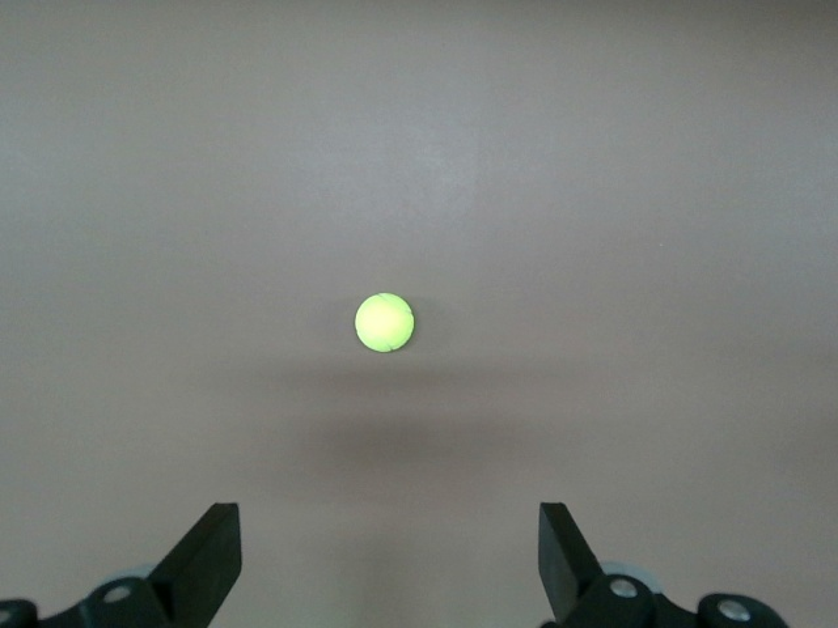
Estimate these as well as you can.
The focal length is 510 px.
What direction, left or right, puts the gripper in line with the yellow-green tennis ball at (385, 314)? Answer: left
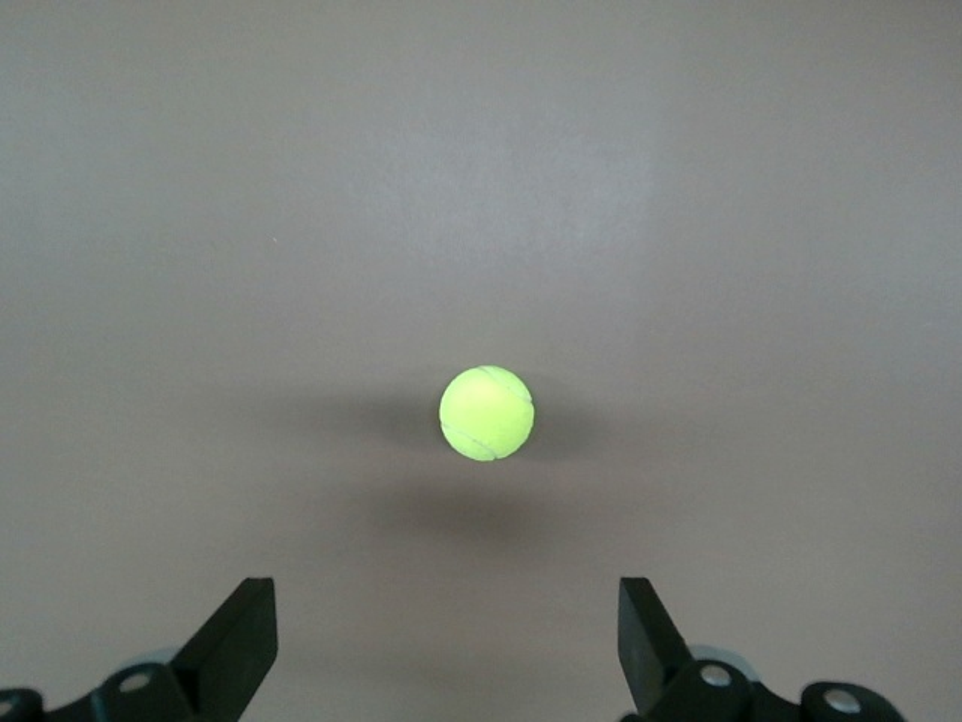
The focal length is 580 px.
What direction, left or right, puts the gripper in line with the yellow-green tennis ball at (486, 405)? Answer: right
